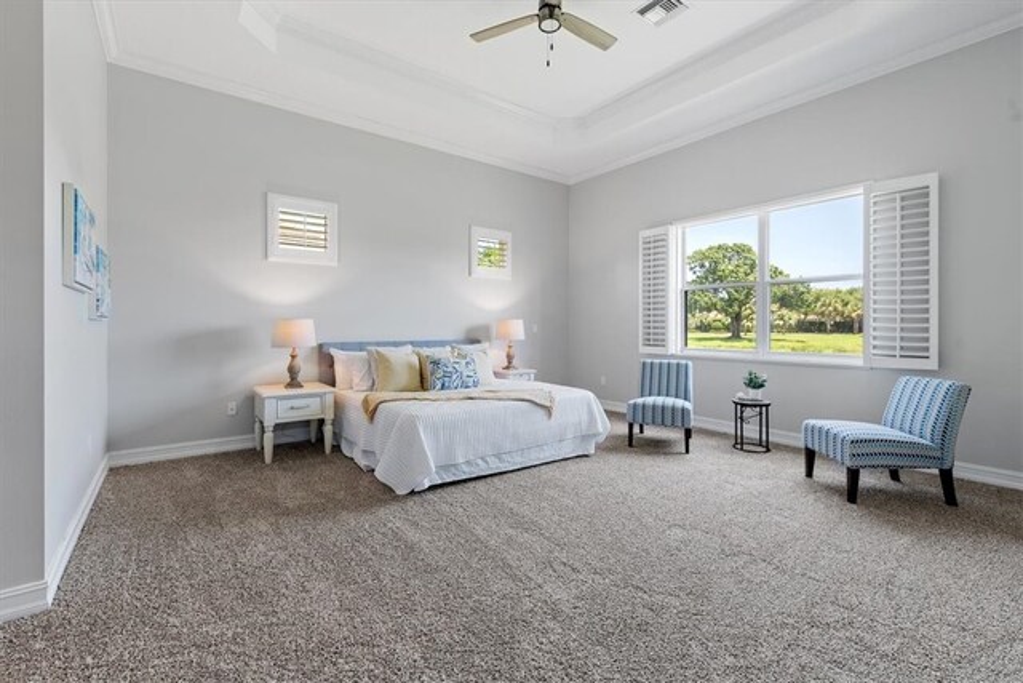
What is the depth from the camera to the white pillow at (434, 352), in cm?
493.0
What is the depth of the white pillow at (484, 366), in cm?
518.0
